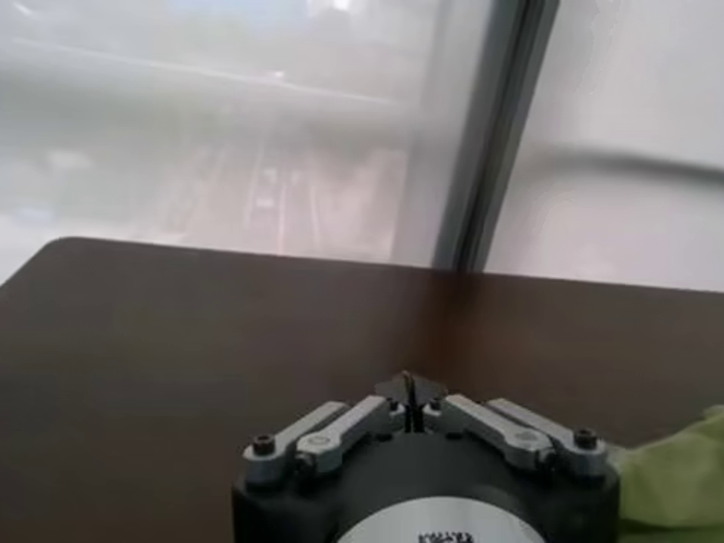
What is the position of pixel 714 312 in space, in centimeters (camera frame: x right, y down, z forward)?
(47.8, 5.5, 62.3)

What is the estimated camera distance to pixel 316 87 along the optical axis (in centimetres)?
67.1

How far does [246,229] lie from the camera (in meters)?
0.751

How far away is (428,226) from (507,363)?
367 mm

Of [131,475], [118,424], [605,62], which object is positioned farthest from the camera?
[605,62]

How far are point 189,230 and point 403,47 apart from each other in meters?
0.405

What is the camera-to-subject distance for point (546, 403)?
0.415 m

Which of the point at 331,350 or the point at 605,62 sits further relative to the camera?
the point at 605,62

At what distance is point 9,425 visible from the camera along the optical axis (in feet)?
1.058

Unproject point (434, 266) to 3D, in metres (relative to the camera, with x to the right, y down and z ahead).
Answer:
(0.124, -0.009, 0.818)

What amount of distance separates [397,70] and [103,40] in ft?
1.218

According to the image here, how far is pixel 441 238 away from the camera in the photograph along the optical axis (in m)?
0.800

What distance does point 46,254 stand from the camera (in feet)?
1.689

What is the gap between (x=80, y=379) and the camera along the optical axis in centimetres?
36.7

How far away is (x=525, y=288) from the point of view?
603 millimetres

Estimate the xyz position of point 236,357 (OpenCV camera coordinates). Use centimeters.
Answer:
(-10.4, 7.2, 41.4)

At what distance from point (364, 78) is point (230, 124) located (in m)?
0.196

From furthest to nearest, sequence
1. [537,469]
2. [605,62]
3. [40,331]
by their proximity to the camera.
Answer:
[605,62] > [40,331] > [537,469]

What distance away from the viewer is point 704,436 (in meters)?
0.390

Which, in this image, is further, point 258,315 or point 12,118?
point 12,118

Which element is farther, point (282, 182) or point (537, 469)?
point (282, 182)

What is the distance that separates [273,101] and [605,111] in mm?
514

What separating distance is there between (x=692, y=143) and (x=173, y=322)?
2.800 ft
